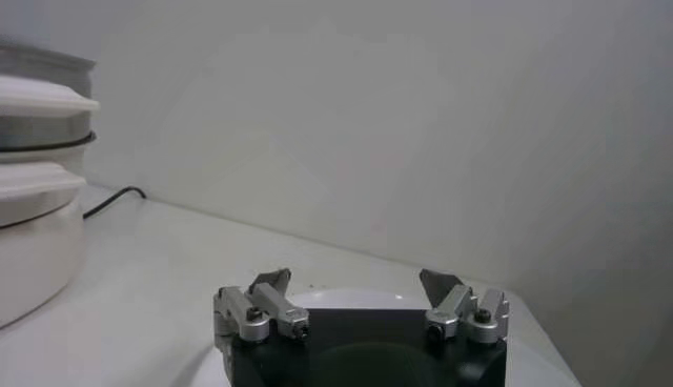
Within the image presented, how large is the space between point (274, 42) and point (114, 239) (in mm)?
367

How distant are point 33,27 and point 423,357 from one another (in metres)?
0.833

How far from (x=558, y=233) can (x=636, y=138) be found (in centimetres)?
16.3

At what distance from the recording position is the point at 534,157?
1.628ft

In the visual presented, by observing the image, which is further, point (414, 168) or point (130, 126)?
point (130, 126)

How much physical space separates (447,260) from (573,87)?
30.4 centimetres

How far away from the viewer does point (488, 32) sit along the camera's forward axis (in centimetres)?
47.3

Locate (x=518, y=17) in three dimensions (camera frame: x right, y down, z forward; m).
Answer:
(0.242, -0.240, 0.462)

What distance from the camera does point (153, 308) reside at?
342mm

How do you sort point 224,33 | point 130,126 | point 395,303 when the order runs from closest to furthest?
point 395,303, point 224,33, point 130,126

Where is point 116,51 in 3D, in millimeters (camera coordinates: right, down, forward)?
(-388, -249, 590)

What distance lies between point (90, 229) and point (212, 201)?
0.184m

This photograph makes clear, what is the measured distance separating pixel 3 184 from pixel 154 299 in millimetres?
178

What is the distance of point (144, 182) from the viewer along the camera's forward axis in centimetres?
62.7

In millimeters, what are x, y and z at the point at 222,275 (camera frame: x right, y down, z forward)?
(-148, 100, 429)

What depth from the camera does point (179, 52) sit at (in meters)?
0.567

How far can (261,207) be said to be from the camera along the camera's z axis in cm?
59.3

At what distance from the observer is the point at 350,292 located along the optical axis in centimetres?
38.8

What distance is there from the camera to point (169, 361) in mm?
283

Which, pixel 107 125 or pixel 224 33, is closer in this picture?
pixel 224 33

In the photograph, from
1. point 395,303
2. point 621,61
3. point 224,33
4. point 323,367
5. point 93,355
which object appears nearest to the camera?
point 323,367

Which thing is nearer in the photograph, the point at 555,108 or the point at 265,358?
the point at 265,358

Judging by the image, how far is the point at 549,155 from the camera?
49.2cm
